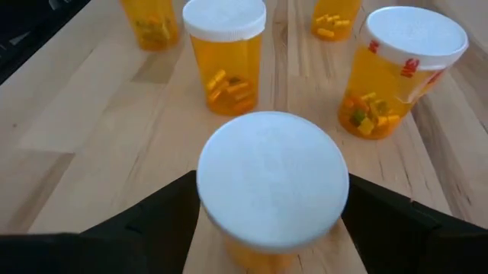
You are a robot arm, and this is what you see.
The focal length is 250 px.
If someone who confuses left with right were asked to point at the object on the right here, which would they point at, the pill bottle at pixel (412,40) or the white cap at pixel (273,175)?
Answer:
the white cap
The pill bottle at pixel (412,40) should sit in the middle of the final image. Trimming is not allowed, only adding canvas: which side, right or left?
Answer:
right
